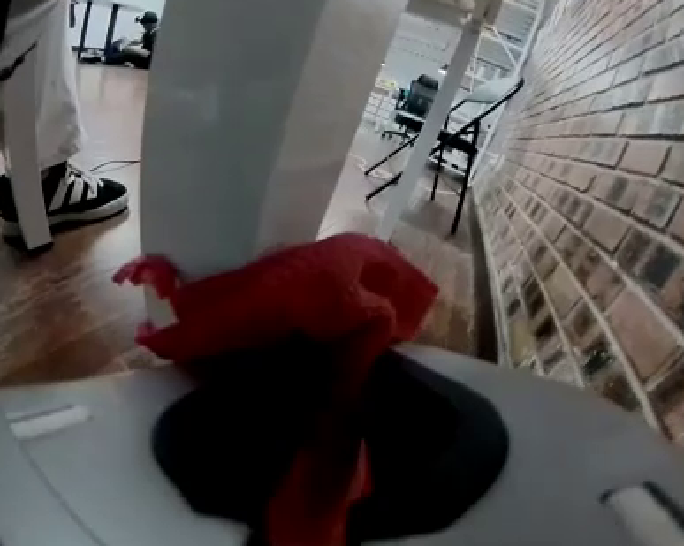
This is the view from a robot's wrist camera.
whats closer to the camera the red cloth at (281, 329) or point (478, 288) Answer: The red cloth at (281, 329).
Checking: how far is point (467, 313) from my camera right now, in inches? Answer: 27.1 inches.
How far off is point (285, 273) from whoever took this picture, in inches? Answer: 3.6 inches.
Point (494, 99) is how far from point (478, 288), in inches? Answer: 32.6 inches.
